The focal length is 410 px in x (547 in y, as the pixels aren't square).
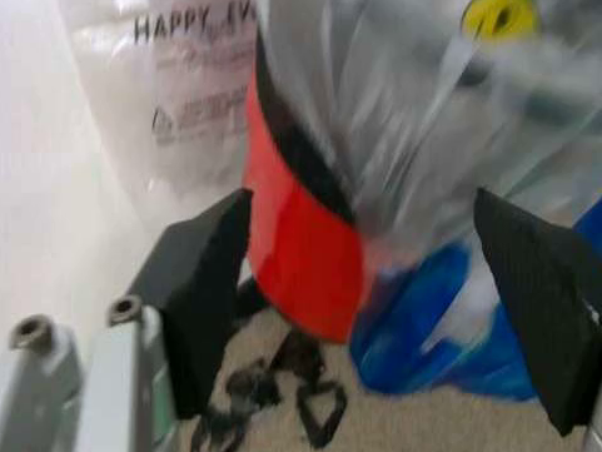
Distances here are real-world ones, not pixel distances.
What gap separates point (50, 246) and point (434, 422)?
1.382 feet

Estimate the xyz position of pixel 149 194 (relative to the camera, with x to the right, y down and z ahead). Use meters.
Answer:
(-0.153, -0.024, 0.426)

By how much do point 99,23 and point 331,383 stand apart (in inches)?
14.71

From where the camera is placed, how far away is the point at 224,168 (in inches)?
17.18

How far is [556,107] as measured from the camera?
146mm

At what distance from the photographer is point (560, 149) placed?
15.4cm

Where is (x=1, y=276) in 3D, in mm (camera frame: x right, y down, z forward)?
(-279, 35, 400)

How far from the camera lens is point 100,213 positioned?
0.431m

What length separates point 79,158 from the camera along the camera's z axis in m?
0.403

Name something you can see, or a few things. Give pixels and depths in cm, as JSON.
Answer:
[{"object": "carpet", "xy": [494, 433], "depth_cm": 42.0}]

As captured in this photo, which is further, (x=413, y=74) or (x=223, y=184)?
(x=223, y=184)

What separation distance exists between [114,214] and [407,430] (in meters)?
0.359

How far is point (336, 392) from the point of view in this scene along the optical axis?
0.493 metres

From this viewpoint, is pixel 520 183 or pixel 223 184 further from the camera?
pixel 223 184

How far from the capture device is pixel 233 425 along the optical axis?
492mm

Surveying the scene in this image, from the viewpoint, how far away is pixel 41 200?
0.398 metres

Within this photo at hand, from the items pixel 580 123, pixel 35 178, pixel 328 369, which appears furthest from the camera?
pixel 328 369

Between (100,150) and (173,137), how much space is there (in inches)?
3.00
